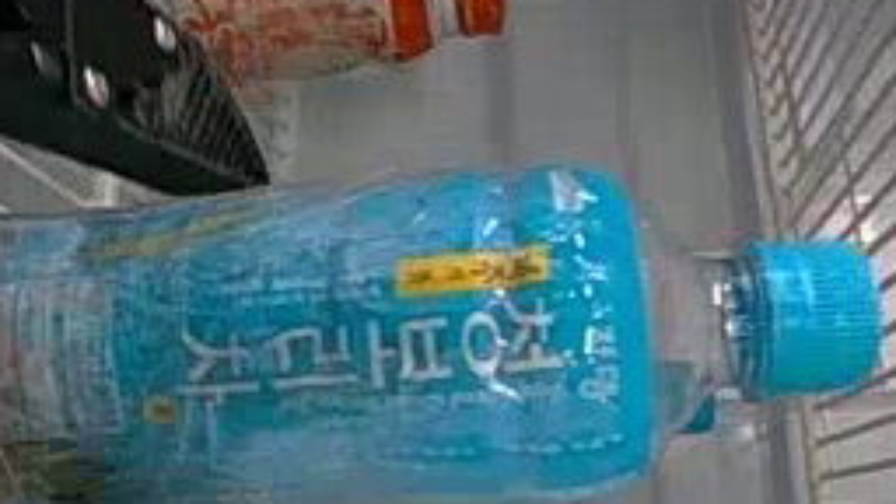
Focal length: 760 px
Query: Would you say the blue cap at (806, 295) is wider than 1.1 centimeters? (yes/no)
Result: yes
Query: Which one is closer up, the blue bottle or the blue cap at (806, 295)?
Result: blue bottle
Query: how far the blue bottle at (442, 341) from the blue cap at (806, 295)
(Unit: centimeters) Number only.
Result: 6.9
